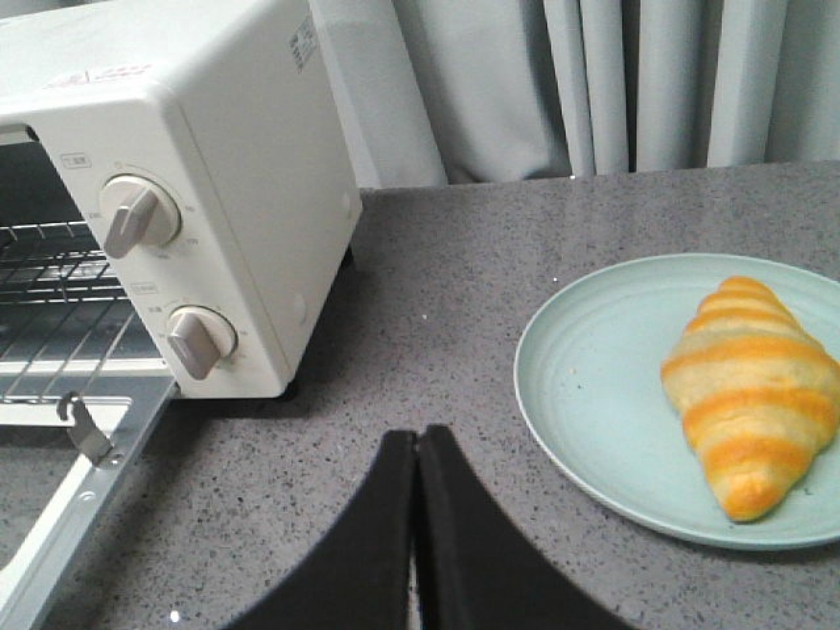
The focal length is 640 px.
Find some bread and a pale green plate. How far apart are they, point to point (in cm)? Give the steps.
Bread: pixel (750, 395), depth ~ 28.9 cm
Pale green plate: pixel (605, 381), depth ~ 36.4 cm
Offset in the image plane ~ 4.3 cm
Depth offset = 36.4 - 28.9 = 7.5 cm
Distance = sqrt(offset in the image plane**2 + depth offset**2) = sqrt(4.3**2 + 7.5**2) = 8.6 cm
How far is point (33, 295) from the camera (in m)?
0.493
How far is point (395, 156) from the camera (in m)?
0.591
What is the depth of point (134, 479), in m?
0.372
